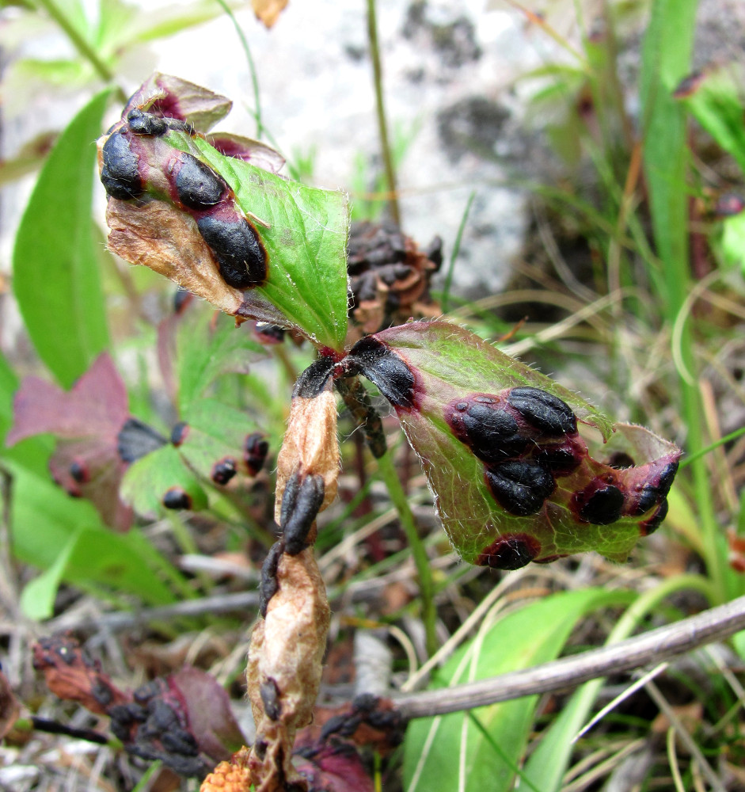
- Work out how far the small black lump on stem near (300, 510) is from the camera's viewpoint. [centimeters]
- ~7.5 centimeters.
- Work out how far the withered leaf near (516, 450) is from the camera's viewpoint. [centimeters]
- ~7.7 centimeters.
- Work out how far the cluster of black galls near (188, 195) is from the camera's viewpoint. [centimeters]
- ~7.9 centimeters.
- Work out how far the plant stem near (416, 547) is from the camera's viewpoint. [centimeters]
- ~10.0 centimeters.
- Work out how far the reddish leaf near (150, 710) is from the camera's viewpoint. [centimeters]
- ~9.7 centimeters.
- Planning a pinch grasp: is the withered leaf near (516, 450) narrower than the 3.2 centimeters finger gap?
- Yes.
